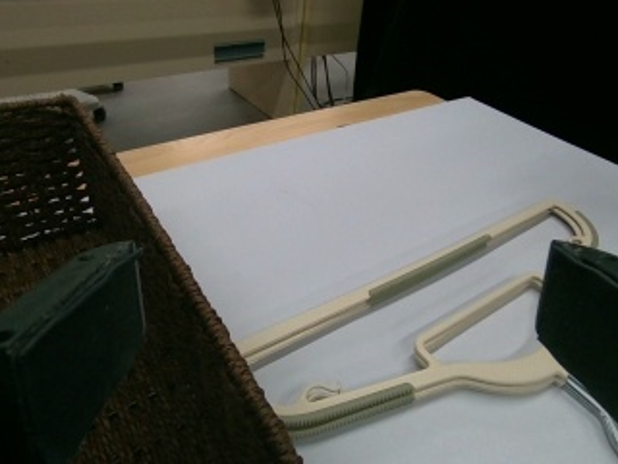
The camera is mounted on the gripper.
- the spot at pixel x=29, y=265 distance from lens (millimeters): 315
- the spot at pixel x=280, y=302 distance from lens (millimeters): 327
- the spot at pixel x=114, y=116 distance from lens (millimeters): 1837
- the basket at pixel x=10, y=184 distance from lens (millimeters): 306
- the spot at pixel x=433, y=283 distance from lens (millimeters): 363
